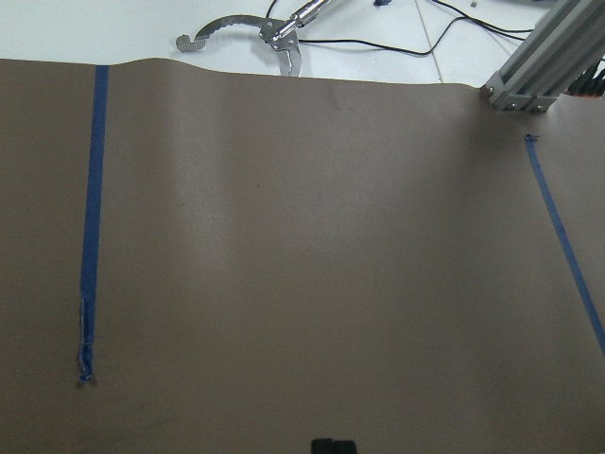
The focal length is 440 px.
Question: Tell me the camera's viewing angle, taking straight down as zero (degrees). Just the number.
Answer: 28

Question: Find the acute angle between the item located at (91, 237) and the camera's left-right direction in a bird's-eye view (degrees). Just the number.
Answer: 83

